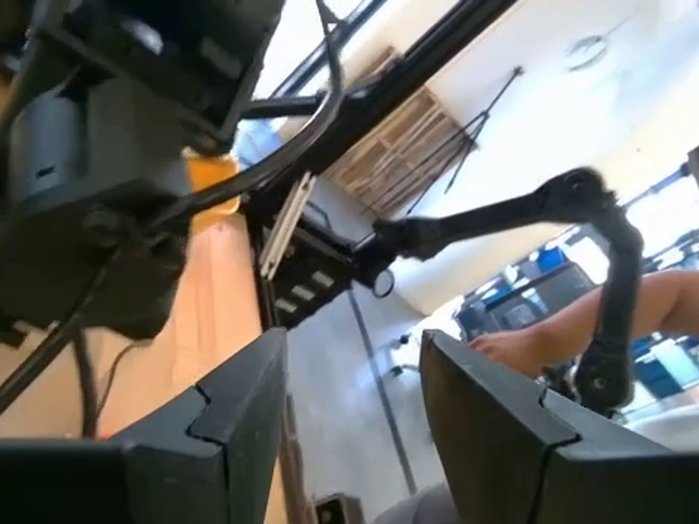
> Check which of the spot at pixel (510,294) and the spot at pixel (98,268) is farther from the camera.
The spot at pixel (510,294) is further.
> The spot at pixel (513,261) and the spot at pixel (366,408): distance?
Around 169cm.
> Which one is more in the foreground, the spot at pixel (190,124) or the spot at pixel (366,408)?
The spot at pixel (190,124) is in front.
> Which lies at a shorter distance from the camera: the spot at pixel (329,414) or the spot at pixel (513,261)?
The spot at pixel (329,414), it seems.
